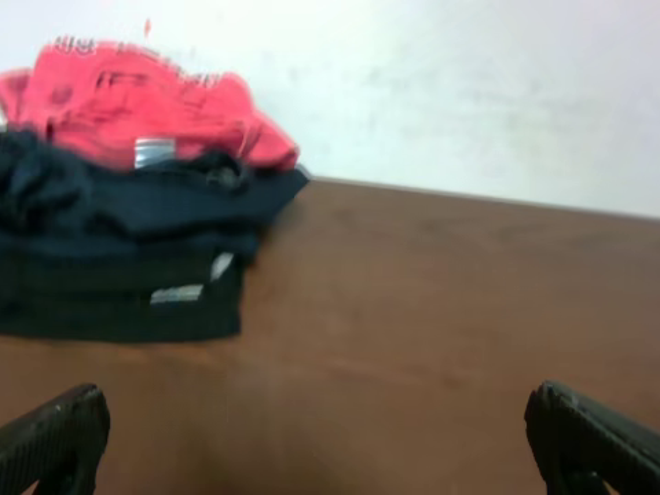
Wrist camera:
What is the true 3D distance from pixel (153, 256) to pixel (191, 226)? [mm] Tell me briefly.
Around 38 mm, point to point.
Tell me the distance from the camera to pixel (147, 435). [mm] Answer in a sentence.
I'd estimate 279 mm.
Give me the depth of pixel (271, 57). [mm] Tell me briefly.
Somewhere near 544 mm.
